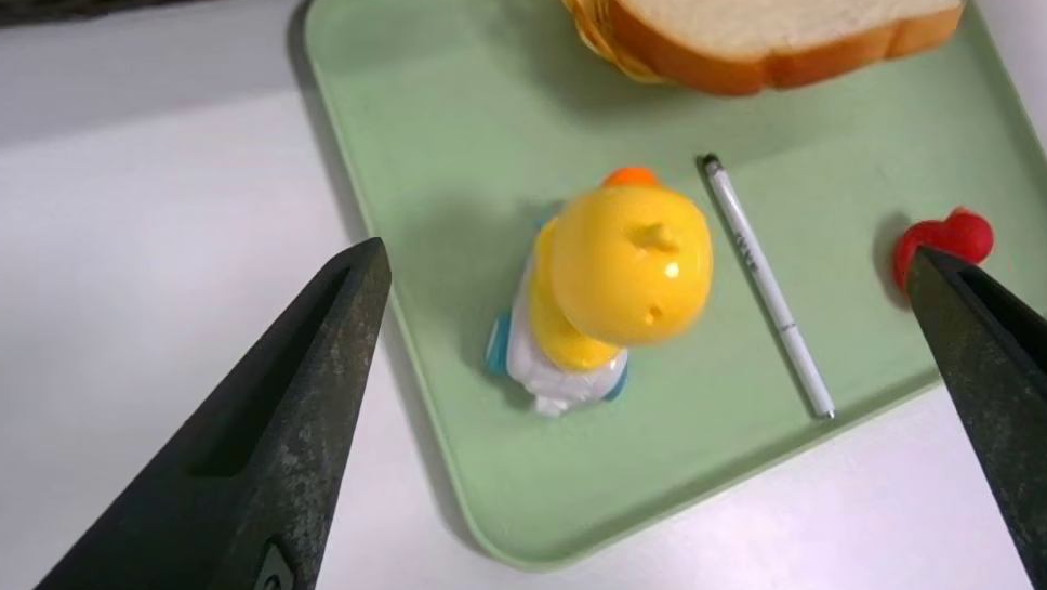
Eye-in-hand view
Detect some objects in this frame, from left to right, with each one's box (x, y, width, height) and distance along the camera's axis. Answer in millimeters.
- yellow duck toy: [487, 168, 226, 249]; 199 mm
- white pen: [698, 154, 138, 264]; 331 mm
- red heart-shaped object: [893, 207, 101, 89]; 339 mm

